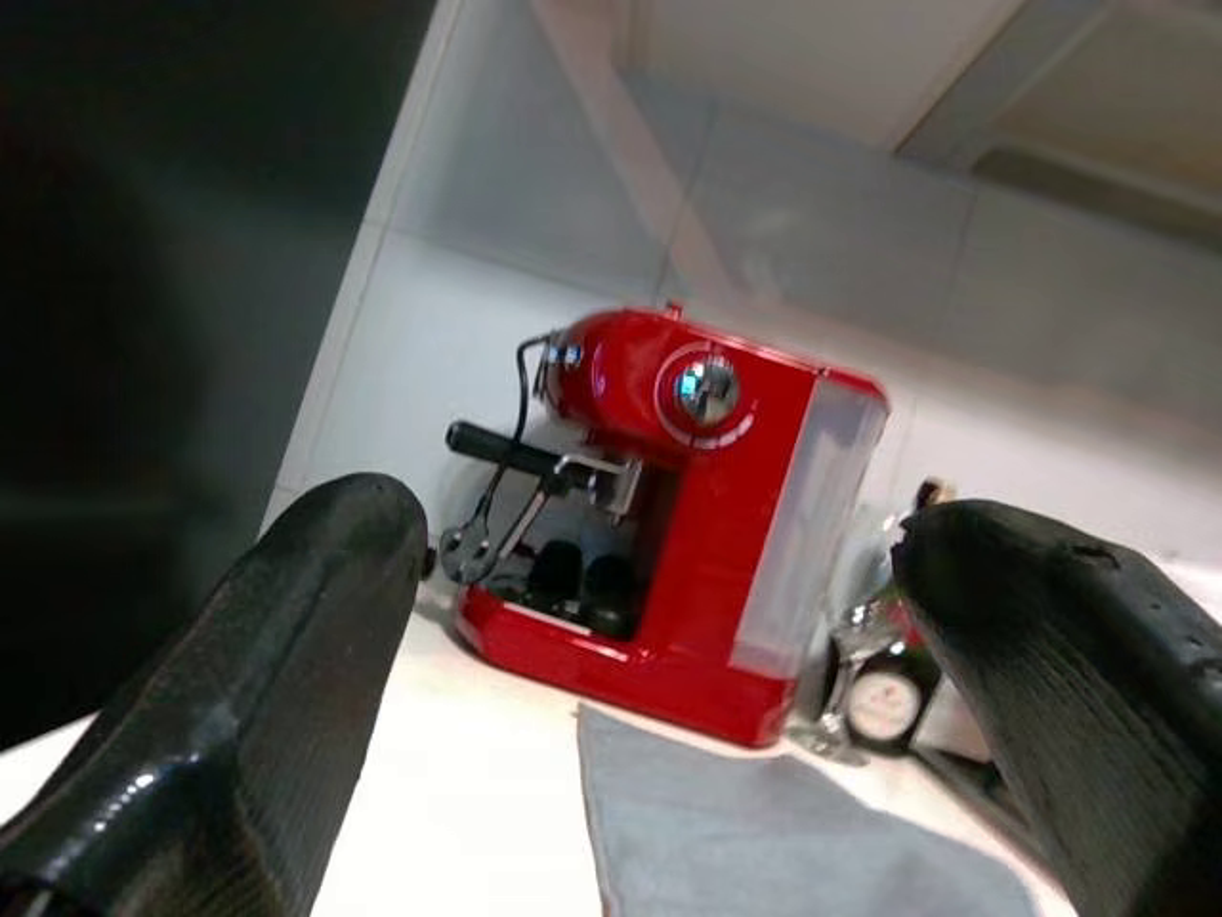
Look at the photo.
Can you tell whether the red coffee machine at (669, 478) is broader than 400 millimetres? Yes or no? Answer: No
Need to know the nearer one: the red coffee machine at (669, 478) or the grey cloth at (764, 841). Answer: grey cloth
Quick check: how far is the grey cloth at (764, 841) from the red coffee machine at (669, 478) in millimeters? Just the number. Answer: 282
